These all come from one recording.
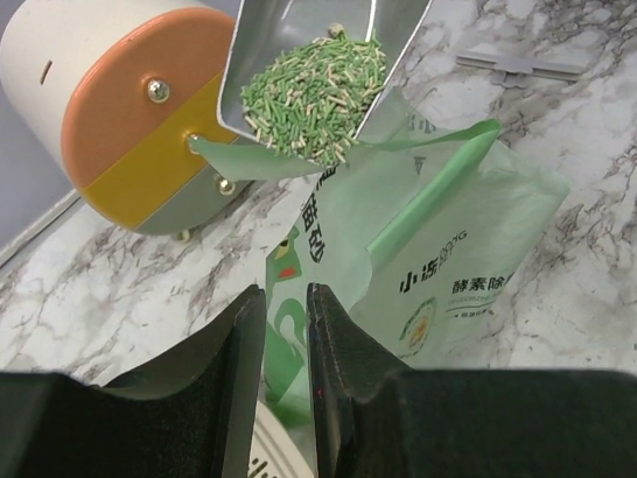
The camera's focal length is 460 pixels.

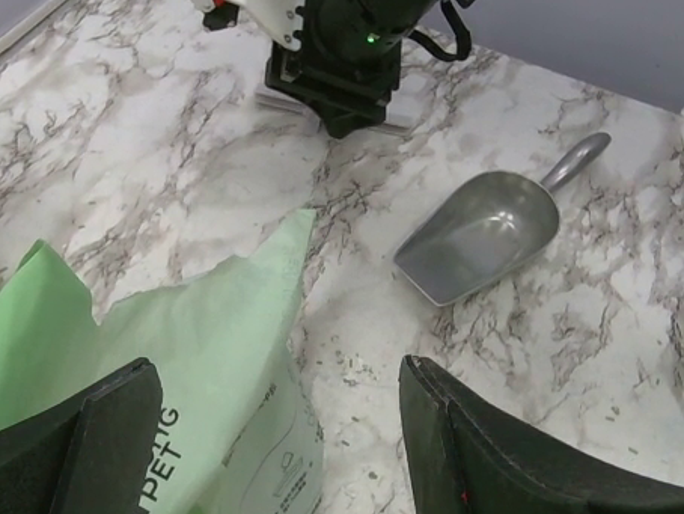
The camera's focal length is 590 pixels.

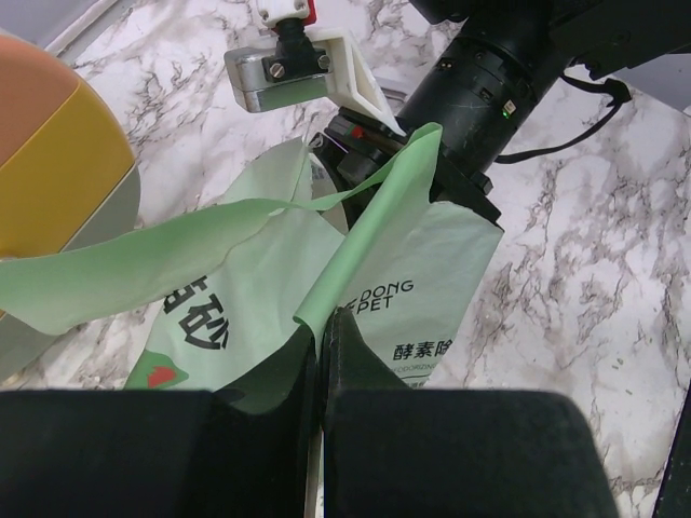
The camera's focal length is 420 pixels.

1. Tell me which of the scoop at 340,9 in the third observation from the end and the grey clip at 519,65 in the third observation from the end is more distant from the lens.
The grey clip, it's more distant.
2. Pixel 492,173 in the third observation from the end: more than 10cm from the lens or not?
yes
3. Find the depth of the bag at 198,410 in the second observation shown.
The depth is 20.7cm.
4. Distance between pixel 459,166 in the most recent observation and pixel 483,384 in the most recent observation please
Straight line: 24.7cm.
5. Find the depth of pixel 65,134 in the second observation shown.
Its depth is about 53.6cm.
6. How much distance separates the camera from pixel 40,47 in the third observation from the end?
Around 40.2cm.
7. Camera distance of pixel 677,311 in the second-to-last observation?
47.4cm, roughly.
